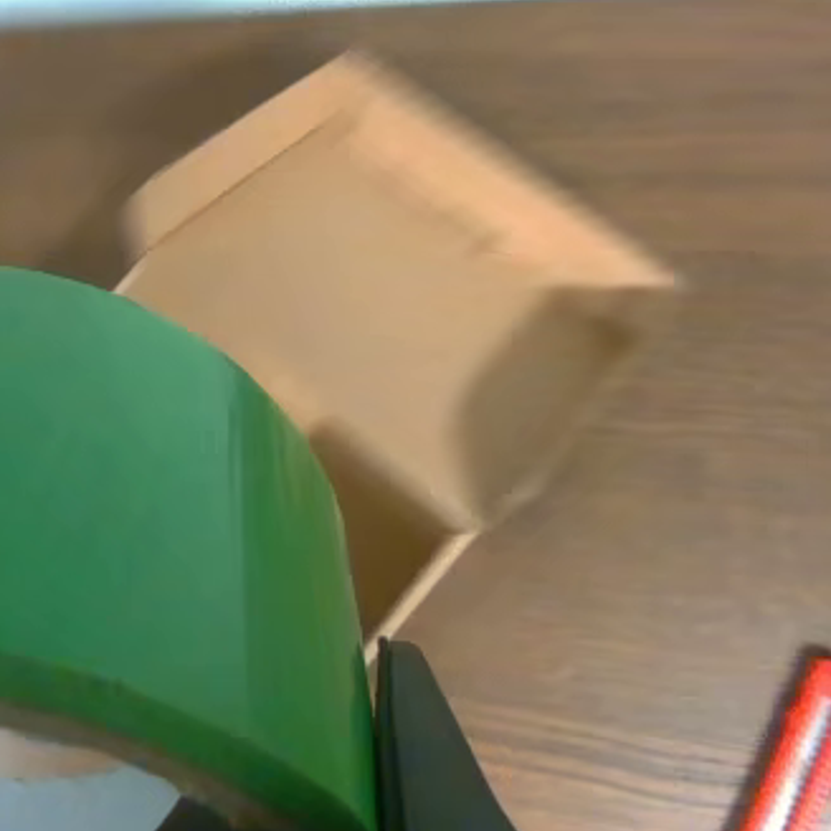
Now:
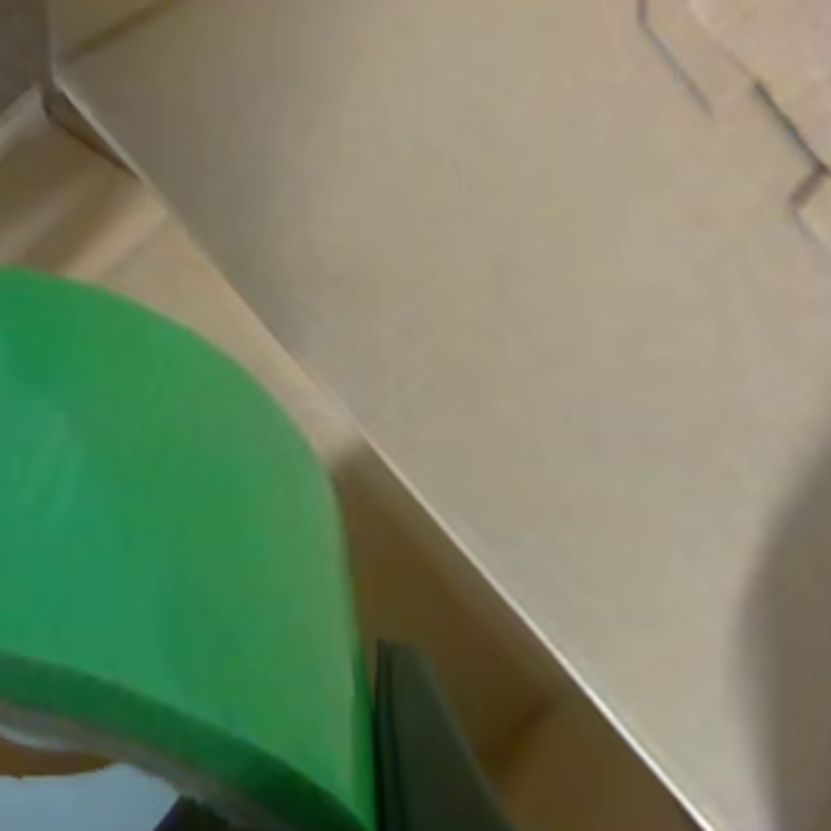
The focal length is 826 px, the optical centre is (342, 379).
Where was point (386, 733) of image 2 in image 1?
on the gripper
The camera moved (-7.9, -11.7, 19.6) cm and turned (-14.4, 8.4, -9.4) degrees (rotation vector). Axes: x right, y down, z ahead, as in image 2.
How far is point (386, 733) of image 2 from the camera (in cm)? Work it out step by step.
Match in image 1: it moves with the camera, so can't triangulate
Depth by eye ≈ 7.0 cm
